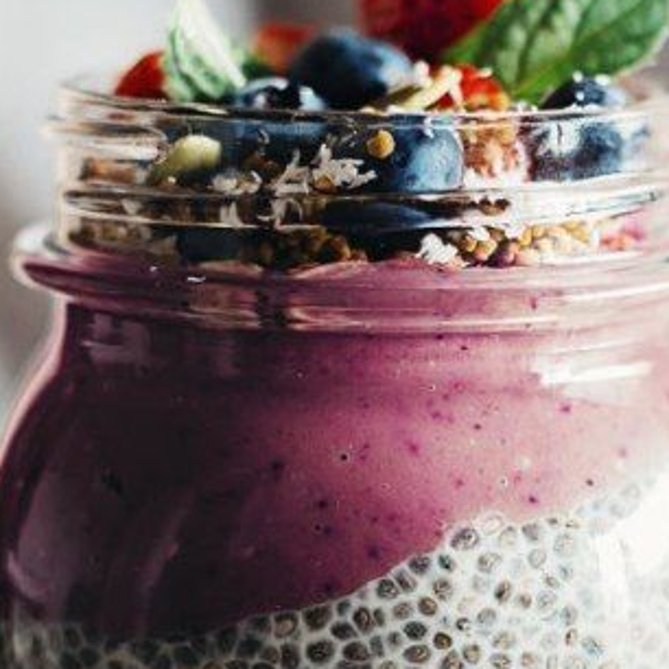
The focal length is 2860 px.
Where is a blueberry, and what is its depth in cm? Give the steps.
Location: (350, 68)
Opposite edges: (291, 66), (409, 71)
Span in the image = √((409 − 291)² + (71 − 66)²) = 118 px
Real span ≈ 1.3 cm
Depth = focal length × real span ÷ span in the image = 2860 × 1.3 ÷ 118 = 31.5 cm
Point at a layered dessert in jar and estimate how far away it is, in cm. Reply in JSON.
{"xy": [374, 506], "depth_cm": 29.3}
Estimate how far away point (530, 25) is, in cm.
32.4
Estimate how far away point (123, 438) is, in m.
0.31
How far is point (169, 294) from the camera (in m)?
0.30
